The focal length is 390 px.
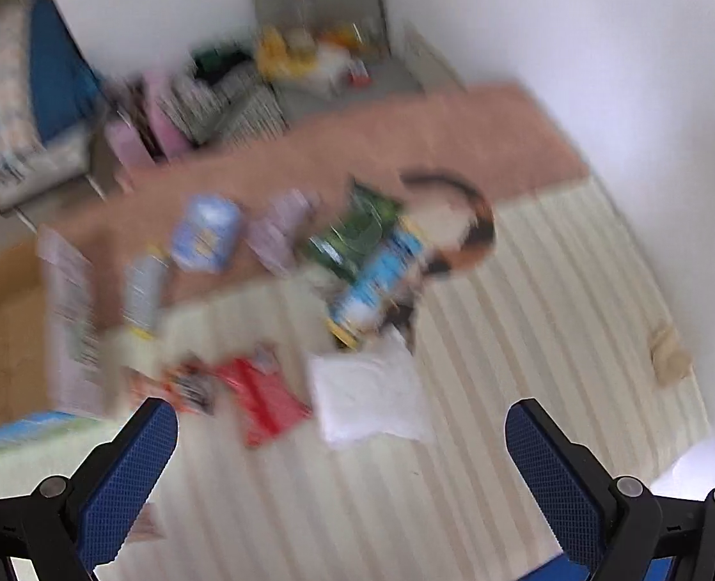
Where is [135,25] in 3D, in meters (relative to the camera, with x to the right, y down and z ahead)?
(-0.653, -0.795, 0.840)

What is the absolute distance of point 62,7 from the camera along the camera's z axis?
0.654 m

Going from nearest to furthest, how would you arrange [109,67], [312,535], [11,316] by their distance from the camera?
[312,535] → [11,316] → [109,67]

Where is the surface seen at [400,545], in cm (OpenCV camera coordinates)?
(5.1, 28.6, 37.6)

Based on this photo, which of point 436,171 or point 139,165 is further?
point 139,165

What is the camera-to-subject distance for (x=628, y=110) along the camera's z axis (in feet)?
1.446

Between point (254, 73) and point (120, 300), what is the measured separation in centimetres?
87.2

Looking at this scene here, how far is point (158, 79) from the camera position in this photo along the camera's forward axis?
0.981m

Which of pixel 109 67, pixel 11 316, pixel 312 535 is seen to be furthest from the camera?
pixel 109 67

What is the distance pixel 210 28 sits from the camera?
3.177 ft

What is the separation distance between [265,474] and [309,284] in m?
0.238

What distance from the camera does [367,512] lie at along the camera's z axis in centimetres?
39.2

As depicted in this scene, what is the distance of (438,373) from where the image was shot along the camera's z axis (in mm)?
456

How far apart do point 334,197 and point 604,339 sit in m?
0.432

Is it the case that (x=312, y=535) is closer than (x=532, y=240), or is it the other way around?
(x=312, y=535)

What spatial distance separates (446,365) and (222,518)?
32.1cm

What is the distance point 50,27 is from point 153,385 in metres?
1.189

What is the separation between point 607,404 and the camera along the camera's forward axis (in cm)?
43.6

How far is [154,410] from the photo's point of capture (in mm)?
92

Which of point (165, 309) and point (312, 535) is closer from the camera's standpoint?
point (312, 535)

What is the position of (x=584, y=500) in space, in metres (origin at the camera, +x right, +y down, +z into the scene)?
(0.048, 0.044, 0.064)

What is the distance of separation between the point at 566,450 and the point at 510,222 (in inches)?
20.11

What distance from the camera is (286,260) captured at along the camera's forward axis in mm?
490
